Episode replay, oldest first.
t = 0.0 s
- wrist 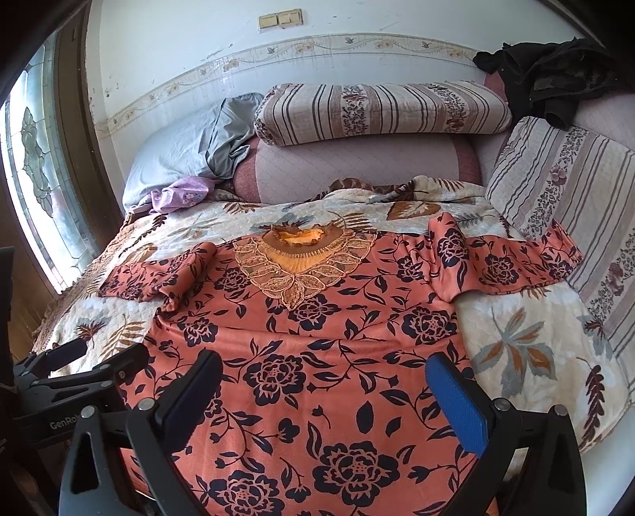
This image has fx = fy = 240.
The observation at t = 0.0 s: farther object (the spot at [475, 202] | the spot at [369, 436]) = The spot at [475, 202]
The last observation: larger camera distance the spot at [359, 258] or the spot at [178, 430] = The spot at [359, 258]
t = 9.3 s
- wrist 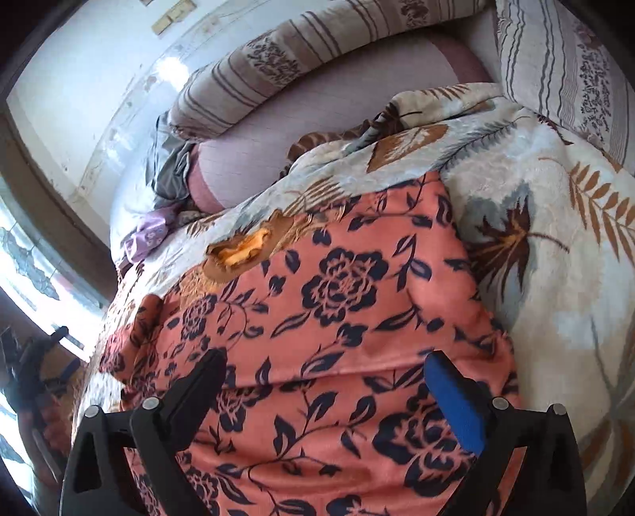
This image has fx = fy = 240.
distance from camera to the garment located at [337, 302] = 7.5 inches
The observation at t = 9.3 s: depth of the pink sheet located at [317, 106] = 15.5 inches
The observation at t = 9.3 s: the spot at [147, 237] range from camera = 21.4 inches
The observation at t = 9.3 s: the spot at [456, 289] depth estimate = 5.6 inches
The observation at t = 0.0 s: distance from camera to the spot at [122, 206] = 37.8 inches
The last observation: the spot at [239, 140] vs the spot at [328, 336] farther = The spot at [239, 140]
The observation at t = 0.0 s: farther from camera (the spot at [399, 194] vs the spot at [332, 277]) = The spot at [399, 194]
